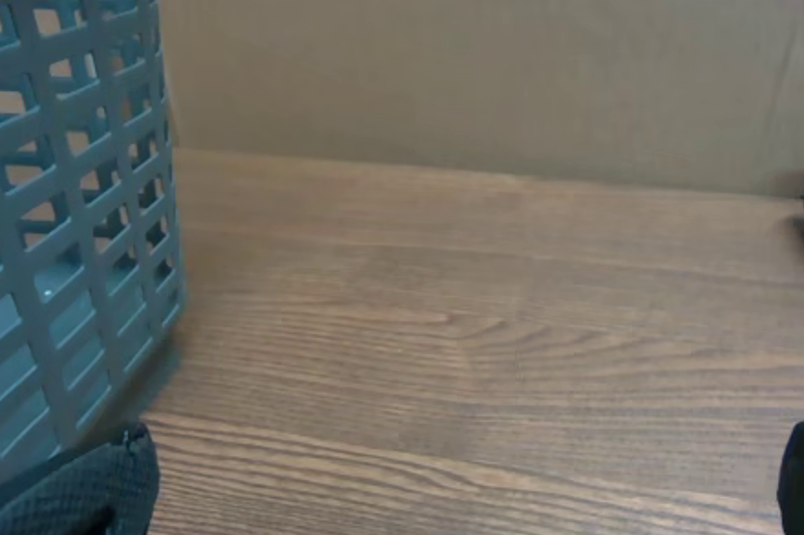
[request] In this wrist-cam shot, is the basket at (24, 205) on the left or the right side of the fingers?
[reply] With respect to the fingers, the basket at (24, 205) is located on the left.
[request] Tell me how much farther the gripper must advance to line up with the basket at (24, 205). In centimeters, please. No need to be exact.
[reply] Along the gripper's pointing direction, the basket at (24, 205) lies ahead of the fingertips by 12 cm.
